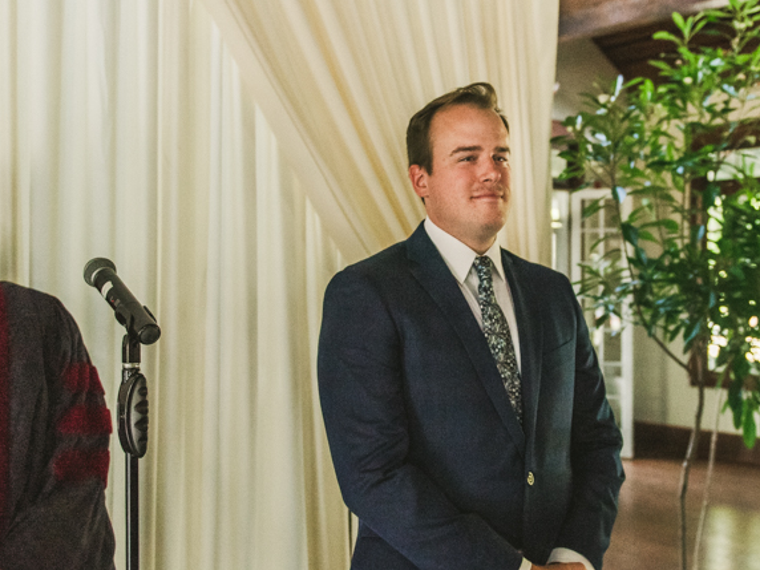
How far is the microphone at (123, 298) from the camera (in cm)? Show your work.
Edges: (89, 260), (156, 341)
Physical size across the line of sight ≈ 16.2 cm
Apparent size = √((156 − 89)² + (341 − 260)²) = 105 px
Focal length ≈ 740 px
Depth = focal length × physical size / apparent size = 740 × 16.2 / 105 = 114.2 cm
